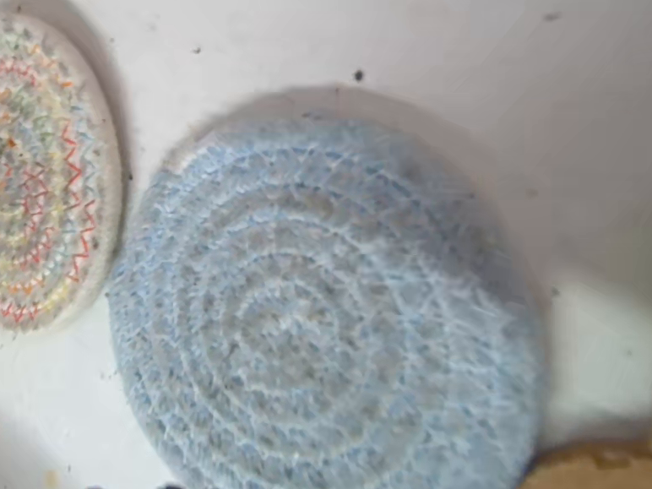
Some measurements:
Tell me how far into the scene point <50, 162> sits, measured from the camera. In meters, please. 0.167
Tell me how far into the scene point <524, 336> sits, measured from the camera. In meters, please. 0.128
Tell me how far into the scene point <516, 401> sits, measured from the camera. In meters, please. 0.131
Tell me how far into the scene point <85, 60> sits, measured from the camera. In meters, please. 0.159
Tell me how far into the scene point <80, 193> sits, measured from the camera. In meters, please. 0.163
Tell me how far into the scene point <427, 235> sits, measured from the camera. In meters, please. 0.132
